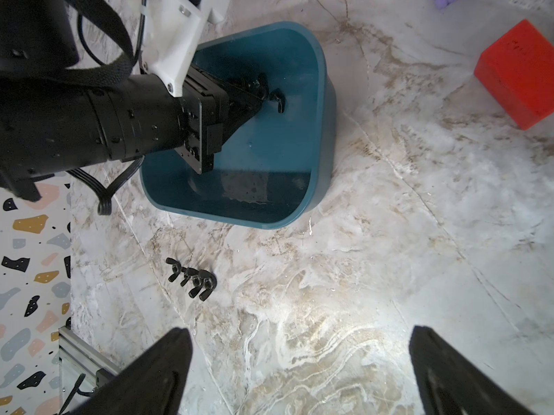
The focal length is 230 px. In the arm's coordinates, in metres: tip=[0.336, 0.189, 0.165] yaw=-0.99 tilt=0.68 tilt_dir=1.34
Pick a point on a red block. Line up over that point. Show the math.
Red block: pixel (525, 72)
Going straight down, the gripper lands at: (376, 264)
Offset right in the image ≈ 0.098 m
Offset up in the image ≈ 0.132 m
Image right, in the arm's axes = (cos(yaw), sin(yaw)) = (cos(-0.99), sin(-0.99)) = (0.549, -0.836)
Image up, in the arm's axes = (-sin(yaw), cos(yaw)) = (0.836, 0.549)
Move = offset right * image right + offset up * image up = 0.098 * (0.549, -0.836) + 0.132 * (0.836, 0.549) = (0.164, -0.009) m
New position = tip + move = (0.336, 0.189) + (0.164, -0.009) = (0.500, 0.180) m
Length of the move = sqrt(0.164^2 + (-0.009)^2) = 0.164 m
Lined up already (within 0.02 m)? 0.164 >= 0.02, so no
